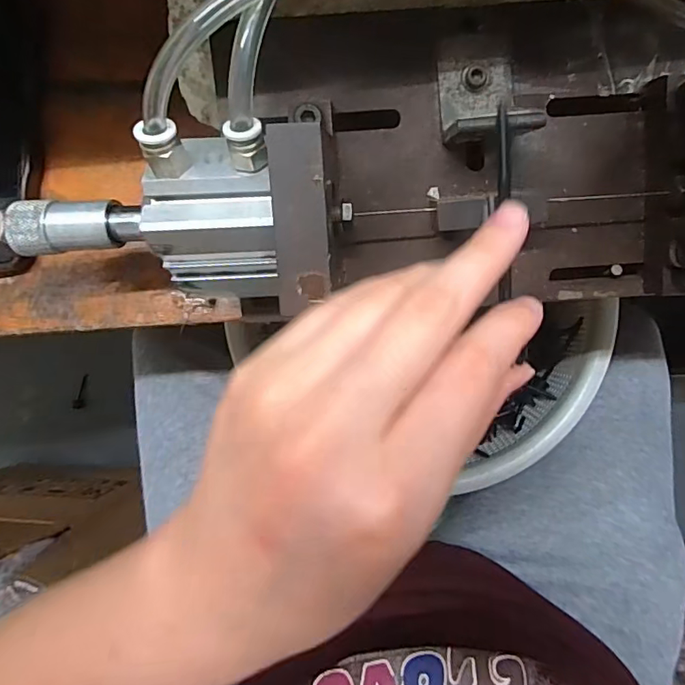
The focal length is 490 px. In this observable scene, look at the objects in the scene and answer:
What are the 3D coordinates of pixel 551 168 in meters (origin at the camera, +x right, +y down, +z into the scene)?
(0.105, -0.088, 0.227)

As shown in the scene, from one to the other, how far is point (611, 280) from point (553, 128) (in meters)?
0.085

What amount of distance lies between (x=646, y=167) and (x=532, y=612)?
11.92 inches

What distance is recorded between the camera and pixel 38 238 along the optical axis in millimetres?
216

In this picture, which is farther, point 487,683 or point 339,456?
point 487,683

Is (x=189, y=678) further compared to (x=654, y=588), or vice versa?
(x=654, y=588)

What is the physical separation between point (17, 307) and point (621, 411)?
0.461m

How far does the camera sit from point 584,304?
0.459 meters

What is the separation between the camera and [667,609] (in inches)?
15.03

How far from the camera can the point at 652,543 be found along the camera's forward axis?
385 mm

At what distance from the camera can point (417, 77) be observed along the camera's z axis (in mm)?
221

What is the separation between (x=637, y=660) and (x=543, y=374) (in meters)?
0.225

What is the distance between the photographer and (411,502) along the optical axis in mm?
113

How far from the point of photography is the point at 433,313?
12.5cm

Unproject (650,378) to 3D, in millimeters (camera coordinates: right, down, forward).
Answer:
(302, 32, 462)

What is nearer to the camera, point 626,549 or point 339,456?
point 339,456

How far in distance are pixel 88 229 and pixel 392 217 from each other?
0.137 meters

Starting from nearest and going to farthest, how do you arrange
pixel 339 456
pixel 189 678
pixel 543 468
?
pixel 339 456 < pixel 189 678 < pixel 543 468

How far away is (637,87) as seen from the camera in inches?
8.31

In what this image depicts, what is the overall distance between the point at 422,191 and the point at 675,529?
1.193 feet

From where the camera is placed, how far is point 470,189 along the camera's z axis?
0.764 ft

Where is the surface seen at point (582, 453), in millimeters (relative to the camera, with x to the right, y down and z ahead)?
(208, 92, 422)

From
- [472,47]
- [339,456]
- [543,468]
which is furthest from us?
[543,468]
